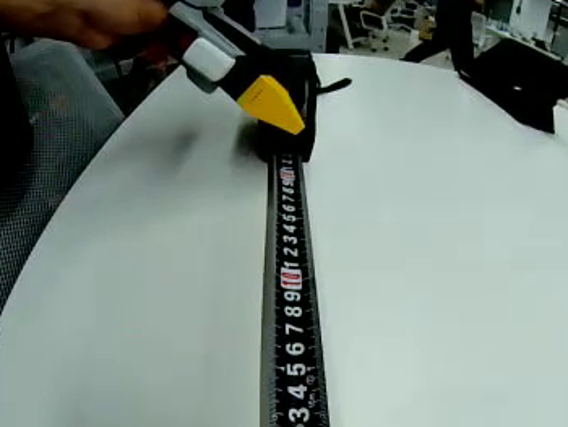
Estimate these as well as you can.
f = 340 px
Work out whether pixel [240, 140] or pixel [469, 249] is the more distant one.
pixel [240, 140]

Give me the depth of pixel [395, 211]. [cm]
about 23.1 cm

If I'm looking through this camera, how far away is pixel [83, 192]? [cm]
about 26.7 cm

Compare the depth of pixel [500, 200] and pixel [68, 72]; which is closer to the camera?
pixel [500, 200]

